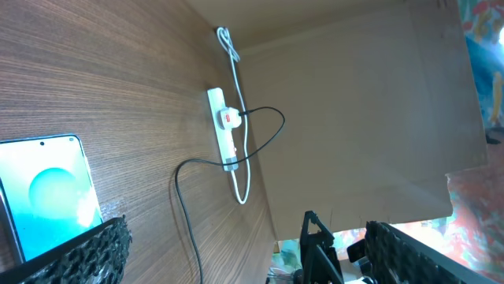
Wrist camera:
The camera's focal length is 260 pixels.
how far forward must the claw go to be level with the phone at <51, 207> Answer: 3.5in
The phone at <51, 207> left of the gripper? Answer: Yes
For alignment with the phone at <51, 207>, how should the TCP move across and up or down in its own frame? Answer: Left by 6.3in; down by 2.5in
